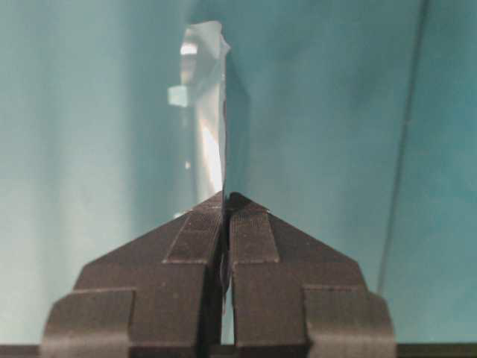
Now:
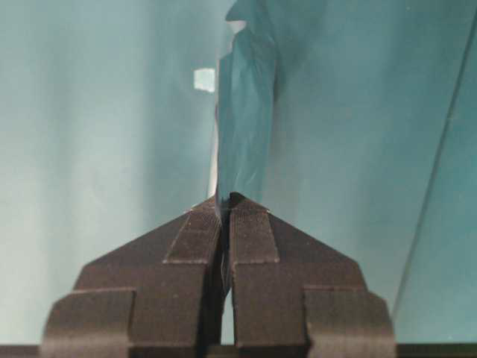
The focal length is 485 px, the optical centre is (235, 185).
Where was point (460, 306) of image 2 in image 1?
[436, 306]
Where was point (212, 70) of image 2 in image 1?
[184, 87]
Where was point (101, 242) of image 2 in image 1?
[92, 250]
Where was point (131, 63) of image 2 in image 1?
[114, 82]
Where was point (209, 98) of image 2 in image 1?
[186, 112]
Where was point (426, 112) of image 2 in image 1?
[385, 119]
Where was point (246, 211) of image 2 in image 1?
on the gripper
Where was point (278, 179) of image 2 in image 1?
[253, 185]
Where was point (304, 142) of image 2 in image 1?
[275, 149]
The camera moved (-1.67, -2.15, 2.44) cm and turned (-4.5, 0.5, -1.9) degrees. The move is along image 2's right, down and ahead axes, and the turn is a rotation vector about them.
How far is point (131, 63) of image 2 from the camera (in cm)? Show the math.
In image 1: (114, 82)
Lens distortion: small
Corrected for the turn = (114, 82) rotated by (4.5, -0.5, 1.9) degrees = (111, 37)
Parallax in y = 37 - 63 = -26 px
Pixels from centre = 37 - 185 = -148 px
Depth = (focal length × move down - pixels from centre × move ahead) / parallax = (485 × (-2.15) - (-148) × 2.44) / (-26) = (-1042.75 - (-361.12)) / (-26) = -681.63 / (-26) = 26.2 cm
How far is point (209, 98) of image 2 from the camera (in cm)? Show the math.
In image 1: (186, 112)
Lens distortion: small
Corrected for the turn = (186, 112) rotated by (4.5, -0.5, 1.9) degrees = (184, 71)
Parallax in y = 71 - 98 = -27 px
Pixels from centre = 71 - 185 = -114 px
Depth = (focal length × move down - pixels from centre × move ahead) / parallax = (485 × (-2.15) - (-114) × 2.44) / (-27) = (-1042.75 - (-278.16)) / (-27) = -764.59 / (-27) = 28.3 cm
